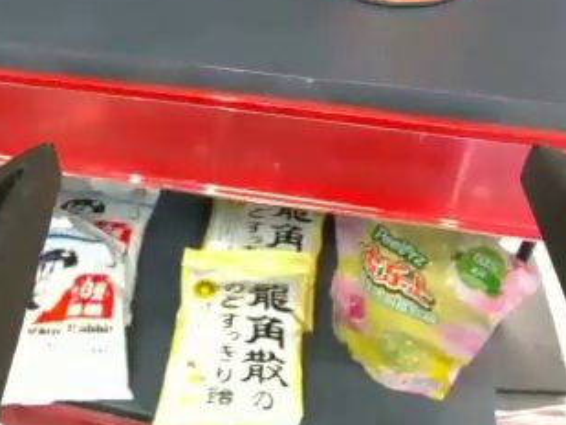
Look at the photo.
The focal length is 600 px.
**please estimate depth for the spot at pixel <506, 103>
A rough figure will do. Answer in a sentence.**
Measured from the camera, the spot at pixel <506, 103> is 20 cm away.

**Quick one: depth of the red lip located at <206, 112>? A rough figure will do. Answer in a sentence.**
The camera sees the red lip located at <206, 112> at a depth of 21 cm.

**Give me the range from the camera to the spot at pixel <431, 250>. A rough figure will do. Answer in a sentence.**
From where the picture was taken, the spot at pixel <431, 250> is about 46 cm away.

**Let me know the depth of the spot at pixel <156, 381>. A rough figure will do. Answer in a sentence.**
The image puts the spot at pixel <156, 381> at a depth of 54 cm.

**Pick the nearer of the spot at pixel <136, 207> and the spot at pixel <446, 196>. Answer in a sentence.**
Between the spot at pixel <136, 207> and the spot at pixel <446, 196>, the one more in the foreground is the spot at pixel <446, 196>.

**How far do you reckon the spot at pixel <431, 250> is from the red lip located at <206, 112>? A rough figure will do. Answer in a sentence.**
The spot at pixel <431, 250> and the red lip located at <206, 112> are 29 cm apart.

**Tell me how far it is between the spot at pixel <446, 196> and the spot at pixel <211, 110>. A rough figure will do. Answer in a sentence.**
The distance separating the spot at pixel <446, 196> and the spot at pixel <211, 110> is roughly 9 cm.

